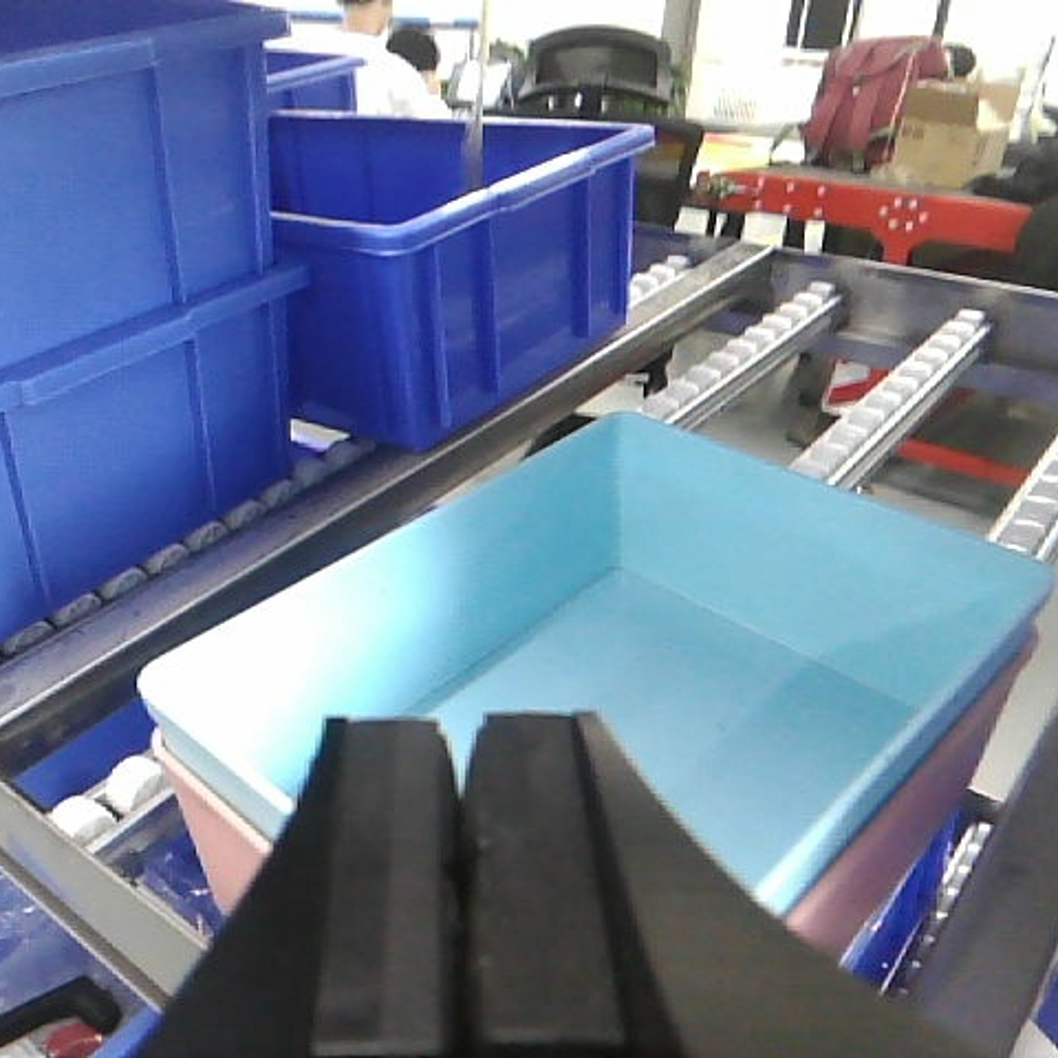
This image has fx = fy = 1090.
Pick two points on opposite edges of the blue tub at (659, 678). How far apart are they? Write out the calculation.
Actual size ≈ 35.9 cm
Edge pixels: (184, 644), (1004, 703)
Size in pixels = √((1004 − 184)² + (703 − 644)²) = 822 px
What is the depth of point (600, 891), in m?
0.089
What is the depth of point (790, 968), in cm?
7.4
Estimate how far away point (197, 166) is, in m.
0.672
